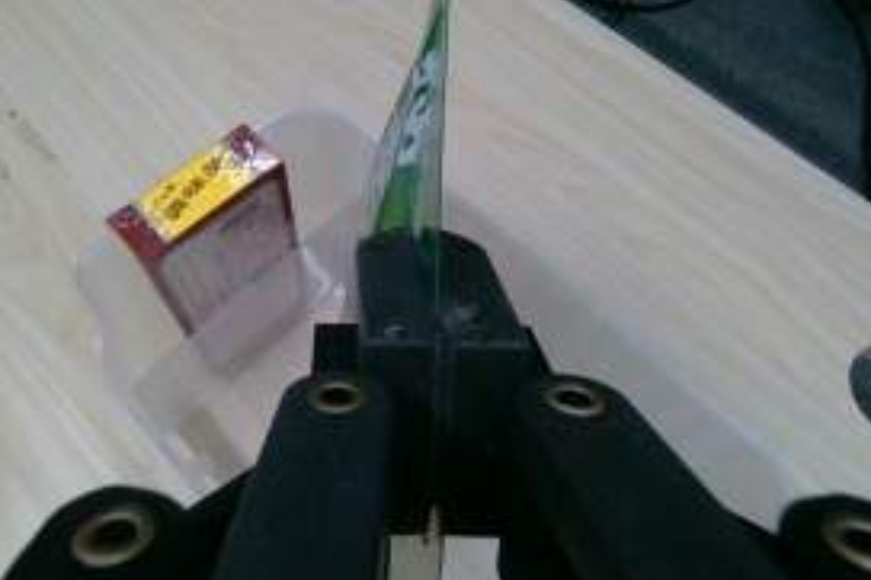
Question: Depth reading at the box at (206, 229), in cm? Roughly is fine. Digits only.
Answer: 24

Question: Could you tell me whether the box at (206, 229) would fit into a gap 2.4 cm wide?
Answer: no

